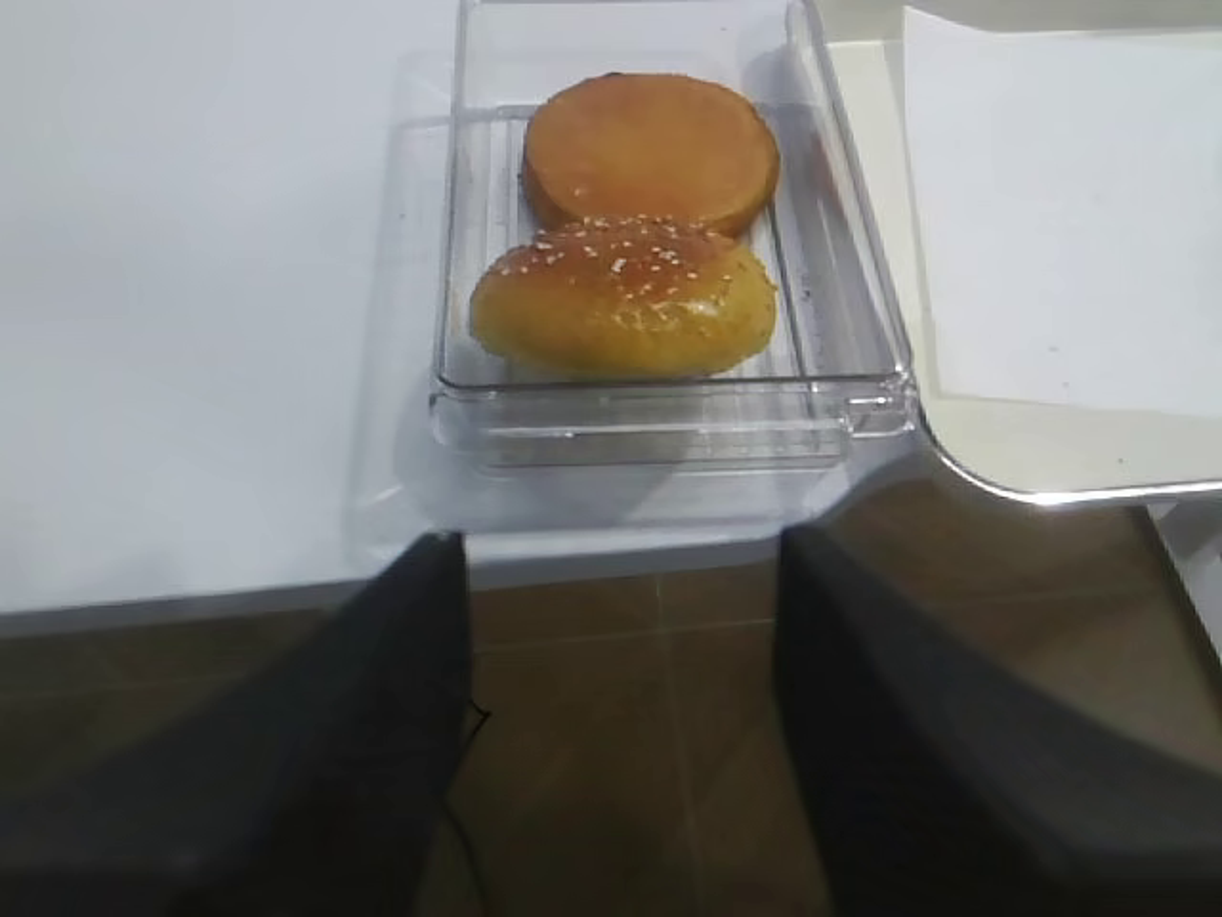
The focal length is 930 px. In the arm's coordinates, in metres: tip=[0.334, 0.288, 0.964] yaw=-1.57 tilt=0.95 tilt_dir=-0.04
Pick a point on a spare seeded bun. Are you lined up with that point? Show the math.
Spare seeded bun: pixel (627, 297)
Where the gripper would land if it went straight down: (583, 827)
Gap right in the image: about 0.009 m
Gap up in the image: about 0.122 m
Image right, in the arm's axes = (cos(yaw), sin(yaw)) = (cos(-1.57), sin(-1.57)) = (0.001, -1.000)
Image up, in the arm's axes = (-sin(yaw), cos(yaw)) = (1.000, 0.001)
Move = gap right * image right + gap up * image up = 0.009 * (0.001, -1.000) + 0.122 * (1.000, 0.001) = (0.122, -0.009) m
Goal = tip + move = (0.334, 0.288) + (0.122, -0.009) = (0.456, 0.279) m
Length of the move = sqrt(0.122^2 + (-0.009)^2) = 0.122 m
Lined up (within 0.02 m)? 0.122 >= 0.02, so no
